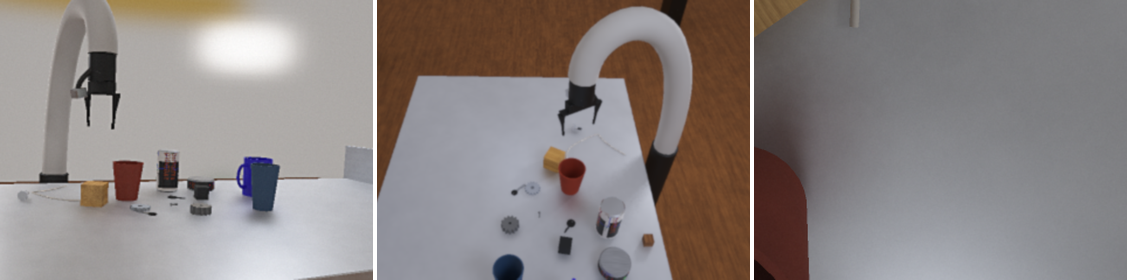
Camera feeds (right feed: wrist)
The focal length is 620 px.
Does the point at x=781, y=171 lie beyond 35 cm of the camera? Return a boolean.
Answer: false
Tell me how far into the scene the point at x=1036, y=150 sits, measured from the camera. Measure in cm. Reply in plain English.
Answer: Looking through the camera, the point at x=1036, y=150 is about 27.5 cm away.
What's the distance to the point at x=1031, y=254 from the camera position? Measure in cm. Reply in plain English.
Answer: The estimated depth of the point at x=1031, y=254 from the camera is 29.1 cm.
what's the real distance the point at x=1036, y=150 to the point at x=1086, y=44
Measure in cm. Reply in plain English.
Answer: As the crow flies, the point at x=1036, y=150 to the point at x=1086, y=44 is 5.0 cm.
